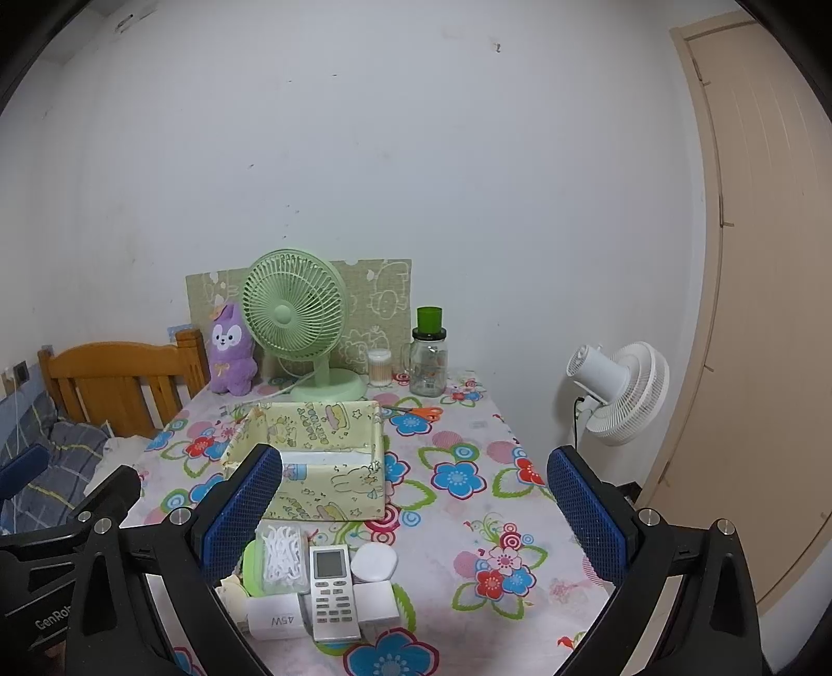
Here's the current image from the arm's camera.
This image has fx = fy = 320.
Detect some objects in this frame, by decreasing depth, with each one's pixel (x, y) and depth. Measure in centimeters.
- glass jar: [425, 360], 67.2 cm
- white electric fan: [626, 390], 66.9 cm
- purple plush toy: [233, 367], 66.5 cm
- orange scissors: [432, 414], 62.6 cm
- green desk fan: [294, 304], 52.2 cm
- coiled white cable: [283, 562], 26.7 cm
- white charger box: [376, 603], 23.9 cm
- white remote control: [334, 616], 22.3 cm

